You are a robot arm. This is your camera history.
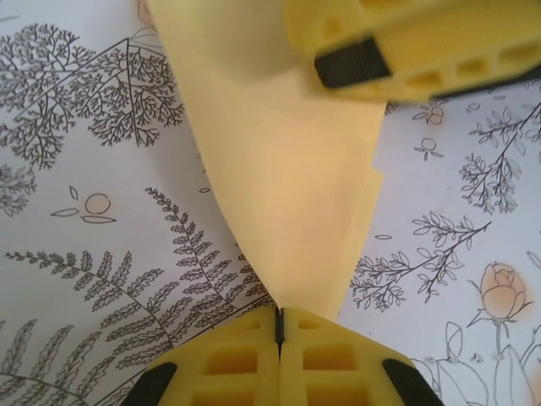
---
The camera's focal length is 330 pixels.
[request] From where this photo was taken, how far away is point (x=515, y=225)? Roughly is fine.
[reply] Depth: 0.12 meters.
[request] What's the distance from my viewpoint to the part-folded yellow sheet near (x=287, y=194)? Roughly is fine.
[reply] It's roughly 0.11 meters from the lens.
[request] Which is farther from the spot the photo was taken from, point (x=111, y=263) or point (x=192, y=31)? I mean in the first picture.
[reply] Point (x=192, y=31) is farther.
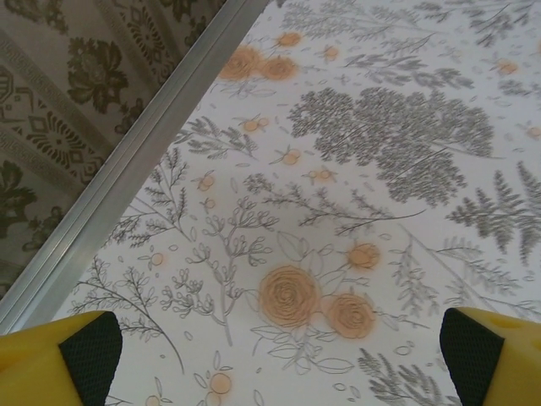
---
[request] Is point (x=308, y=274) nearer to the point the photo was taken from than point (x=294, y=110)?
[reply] yes
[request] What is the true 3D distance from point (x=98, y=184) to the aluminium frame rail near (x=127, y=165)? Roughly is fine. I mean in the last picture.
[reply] Looks like 0.04 meters.
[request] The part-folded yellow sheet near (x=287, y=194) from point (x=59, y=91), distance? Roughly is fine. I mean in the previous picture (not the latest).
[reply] Somewhere around 0.09 meters.
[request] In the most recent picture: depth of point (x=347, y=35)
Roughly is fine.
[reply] 0.31 meters or so.
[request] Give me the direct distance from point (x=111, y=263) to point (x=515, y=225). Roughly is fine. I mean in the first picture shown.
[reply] I get 0.14 meters.
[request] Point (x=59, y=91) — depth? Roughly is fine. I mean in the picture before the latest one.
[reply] The depth is 0.12 meters.
